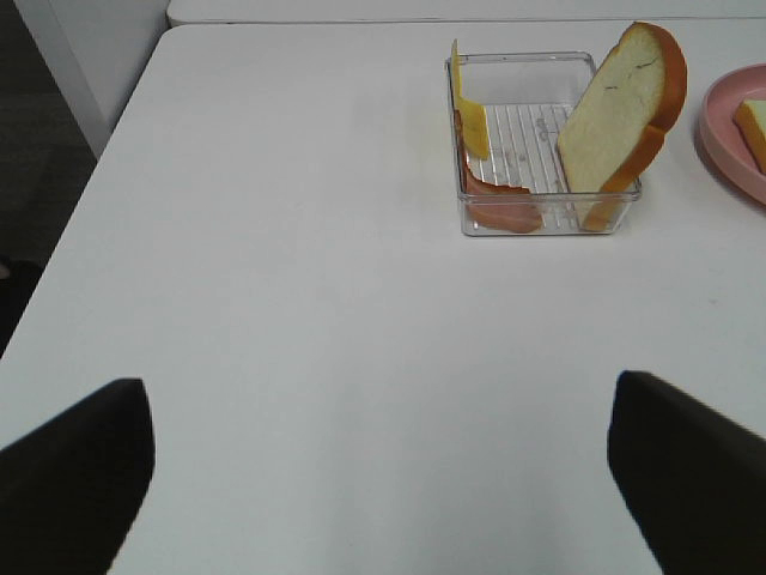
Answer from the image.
- How far are the tips of the gripper jaws from the bread slice at 631,102, in millimetres? A rough figure will do. Don't use digits.
- three hundred seventy-nine millimetres
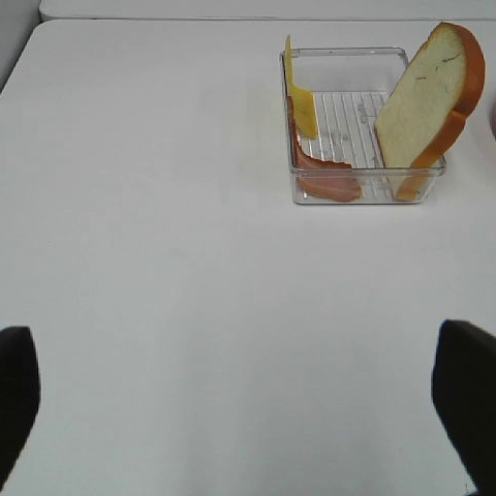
- How far are the tips of the gripper jaws from the bread slice at 420,121, in millimetres? A rough figure will do. Don't use digits.
- three hundred eighty-three millimetres
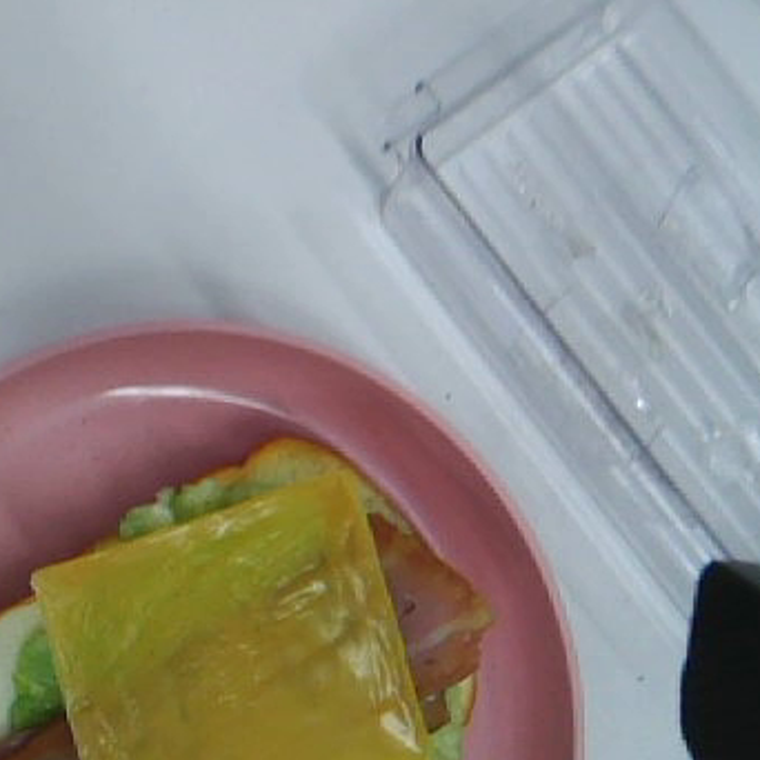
- How far are the tips of the gripper jaws from the sandwich at 203,734, in millimetres? A rough figure will do. Don't use digits.
- one hundred seventy-five millimetres
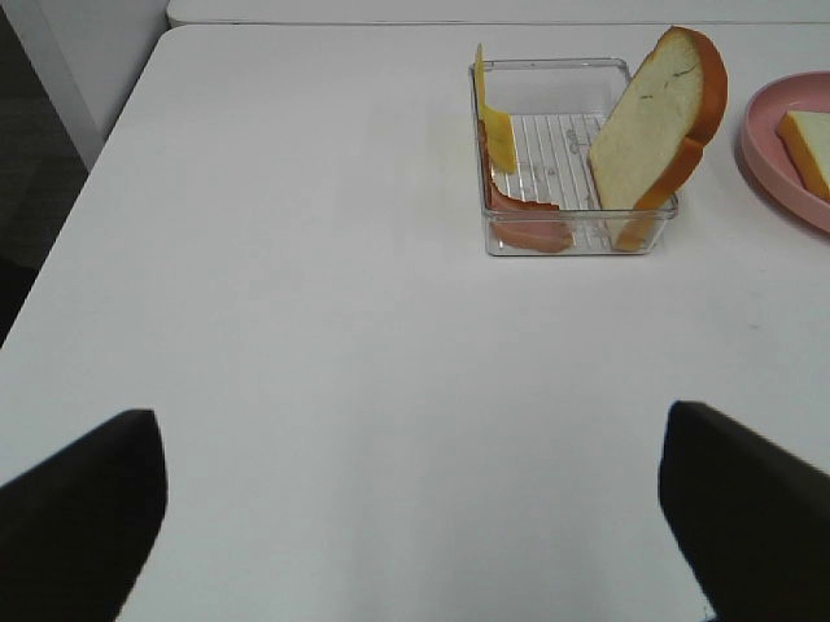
- How far are the tips of the gripper jaws from the bread slice at 646,149, in millimetres? A rough figure will do. Don't use digits.
- three hundred eighty-three millimetres
